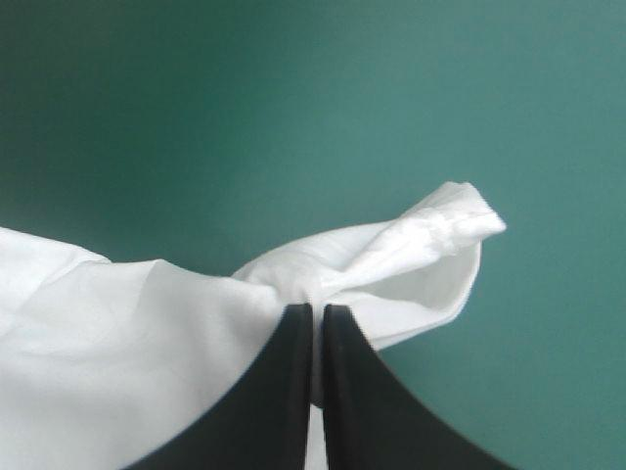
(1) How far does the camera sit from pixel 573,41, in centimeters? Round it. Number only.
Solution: 26
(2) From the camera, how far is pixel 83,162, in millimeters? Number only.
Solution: 244
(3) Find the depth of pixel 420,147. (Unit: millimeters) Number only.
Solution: 247
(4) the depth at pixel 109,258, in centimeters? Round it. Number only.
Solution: 23
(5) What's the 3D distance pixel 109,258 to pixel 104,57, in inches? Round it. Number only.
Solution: 4
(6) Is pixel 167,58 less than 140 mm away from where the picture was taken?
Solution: no
